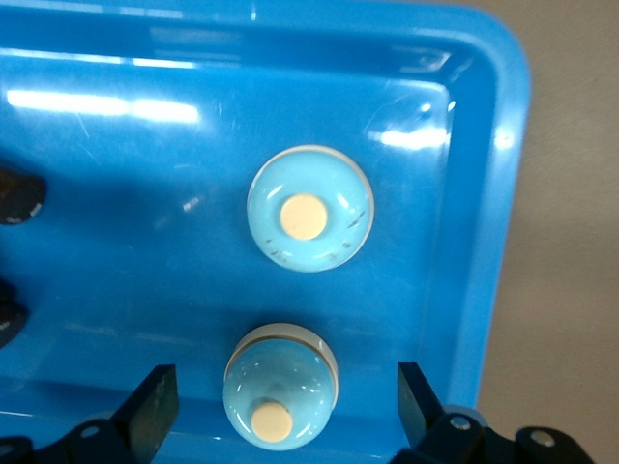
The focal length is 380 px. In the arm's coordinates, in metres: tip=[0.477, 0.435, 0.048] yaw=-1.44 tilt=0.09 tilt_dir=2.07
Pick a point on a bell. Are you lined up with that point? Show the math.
Bell: at (280, 388)
Going straight down, the gripper lands at: (297, 332)
Gap right in the picture ≈ -0.005 m
Gap up in the picture ≈ -0.018 m
Picture right, in the arm's axes = (cos(yaw), sin(yaw)) = (cos(-1.44), sin(-1.44)) = (0.130, -0.991)
Picture up, in the arm's axes = (-sin(yaw), cos(yaw)) = (0.991, 0.130)
Move = gap right * picture right + gap up * picture up = -0.005 * (0.130, -0.991) + (-0.018) * (0.991, 0.130) = (-0.018, 0.003) m
New position = tip + move = (0.477, 0.435) + (-0.018, 0.003) = (0.459, 0.438) m
Length of the move = sqrt((-0.018)^2 + 0.003^2) = 0.018 m
Lined up (within 0.02 m)? 0.018 < 0.02, so yes
